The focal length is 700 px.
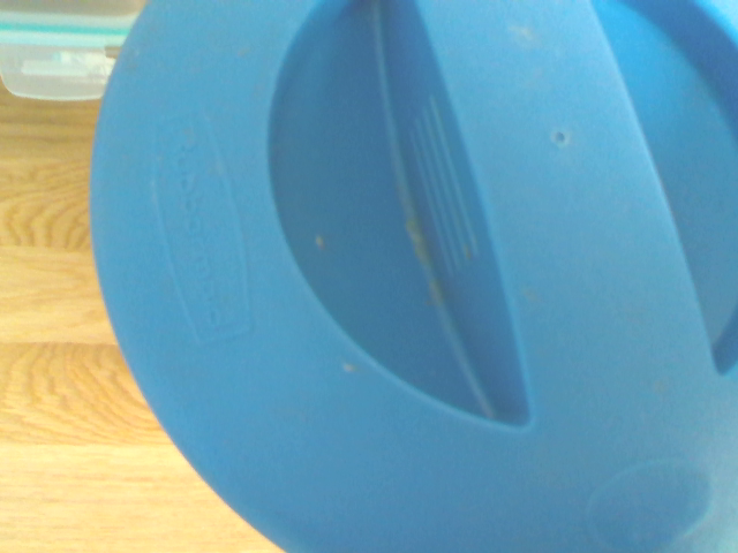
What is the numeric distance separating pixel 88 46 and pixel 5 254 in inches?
4.55

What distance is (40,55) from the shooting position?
0.353 m

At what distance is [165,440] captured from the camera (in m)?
0.357

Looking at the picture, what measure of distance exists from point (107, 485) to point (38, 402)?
0.054m

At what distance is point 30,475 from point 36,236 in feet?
0.399

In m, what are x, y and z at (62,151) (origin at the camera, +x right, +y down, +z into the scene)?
(-0.168, -0.065, 0.386)

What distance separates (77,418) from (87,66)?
17.7cm

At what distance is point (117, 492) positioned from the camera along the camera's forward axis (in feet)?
1.140

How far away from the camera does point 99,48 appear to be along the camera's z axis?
351 millimetres

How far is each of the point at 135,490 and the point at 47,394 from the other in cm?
6.5

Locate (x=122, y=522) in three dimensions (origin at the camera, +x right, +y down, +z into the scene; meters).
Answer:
(-0.121, 0.123, 0.345)

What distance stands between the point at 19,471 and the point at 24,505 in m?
0.016

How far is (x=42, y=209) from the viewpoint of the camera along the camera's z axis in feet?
1.236

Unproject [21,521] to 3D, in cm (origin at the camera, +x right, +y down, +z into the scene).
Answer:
(-16.7, 12.1, 33.7)

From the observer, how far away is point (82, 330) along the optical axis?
0.364m

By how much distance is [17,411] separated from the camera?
13.75 inches

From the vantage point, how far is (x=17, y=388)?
13.85 inches

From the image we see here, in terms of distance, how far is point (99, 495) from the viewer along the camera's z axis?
1.134 feet
